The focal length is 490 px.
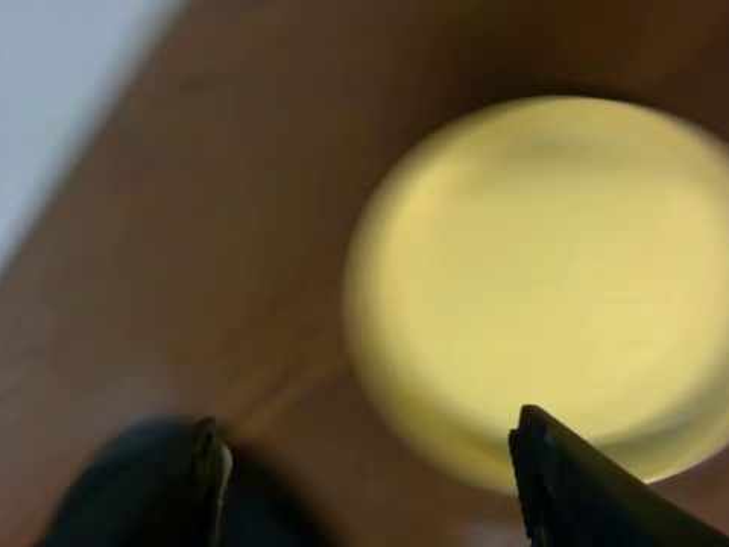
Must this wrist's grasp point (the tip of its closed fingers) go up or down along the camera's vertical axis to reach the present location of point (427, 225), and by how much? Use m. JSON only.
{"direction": "up", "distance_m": 0.062}

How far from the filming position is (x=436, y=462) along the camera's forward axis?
0.274 meters

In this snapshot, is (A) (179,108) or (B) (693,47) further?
(A) (179,108)

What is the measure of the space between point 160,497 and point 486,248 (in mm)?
223

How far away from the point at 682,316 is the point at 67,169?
0.490m

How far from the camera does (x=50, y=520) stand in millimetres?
437

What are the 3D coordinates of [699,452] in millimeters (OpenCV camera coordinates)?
(148, 79, 218)

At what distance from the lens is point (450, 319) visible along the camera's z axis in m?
0.271

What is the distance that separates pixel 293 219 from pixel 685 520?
0.290 m

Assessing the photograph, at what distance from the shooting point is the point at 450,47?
28.1 cm

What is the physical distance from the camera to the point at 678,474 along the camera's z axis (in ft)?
0.733

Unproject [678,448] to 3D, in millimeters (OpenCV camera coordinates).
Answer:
(141, 79, 222)

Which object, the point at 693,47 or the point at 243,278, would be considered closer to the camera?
the point at 693,47

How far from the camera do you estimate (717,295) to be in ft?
0.711

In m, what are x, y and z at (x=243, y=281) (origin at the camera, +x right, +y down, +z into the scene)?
(-0.085, 0.006, 0.344)

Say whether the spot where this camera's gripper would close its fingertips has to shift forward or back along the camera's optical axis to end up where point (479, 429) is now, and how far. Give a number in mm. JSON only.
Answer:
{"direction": "forward", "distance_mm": 166}

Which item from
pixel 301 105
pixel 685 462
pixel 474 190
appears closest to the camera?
pixel 685 462

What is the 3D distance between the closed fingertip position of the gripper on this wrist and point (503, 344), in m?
0.178

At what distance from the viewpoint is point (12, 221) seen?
1.603 feet

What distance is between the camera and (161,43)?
0.397 m

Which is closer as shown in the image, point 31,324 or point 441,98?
point 441,98

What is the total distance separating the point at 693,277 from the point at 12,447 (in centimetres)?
57.5

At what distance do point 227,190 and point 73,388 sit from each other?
23.7 centimetres

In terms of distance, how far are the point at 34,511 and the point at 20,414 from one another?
0.297 feet

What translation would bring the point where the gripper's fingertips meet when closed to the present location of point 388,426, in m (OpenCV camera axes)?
(0.015, 0.055, 0.194)

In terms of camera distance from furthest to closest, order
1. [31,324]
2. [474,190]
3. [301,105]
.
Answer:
[31,324] → [301,105] → [474,190]

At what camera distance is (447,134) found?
27.8cm
